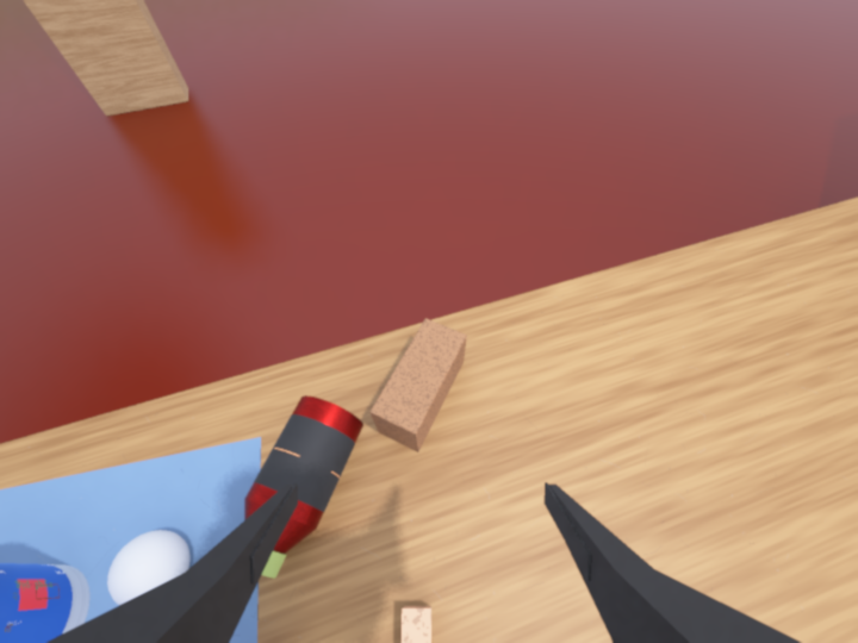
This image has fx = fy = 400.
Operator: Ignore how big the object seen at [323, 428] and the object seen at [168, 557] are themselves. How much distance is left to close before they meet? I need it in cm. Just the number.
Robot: 3.2
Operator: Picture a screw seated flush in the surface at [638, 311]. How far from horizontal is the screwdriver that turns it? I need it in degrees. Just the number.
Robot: 90
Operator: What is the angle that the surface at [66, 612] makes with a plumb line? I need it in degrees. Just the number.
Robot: 1
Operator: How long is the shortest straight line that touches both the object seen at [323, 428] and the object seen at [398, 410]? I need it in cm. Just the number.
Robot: 0.8
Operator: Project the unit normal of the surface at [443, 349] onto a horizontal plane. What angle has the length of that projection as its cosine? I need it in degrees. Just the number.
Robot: 90
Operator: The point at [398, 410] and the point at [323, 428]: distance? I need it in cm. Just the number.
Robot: 5.2
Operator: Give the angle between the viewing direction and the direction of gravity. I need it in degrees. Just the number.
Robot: 32
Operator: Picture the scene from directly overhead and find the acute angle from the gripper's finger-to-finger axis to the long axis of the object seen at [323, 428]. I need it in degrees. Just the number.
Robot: 70
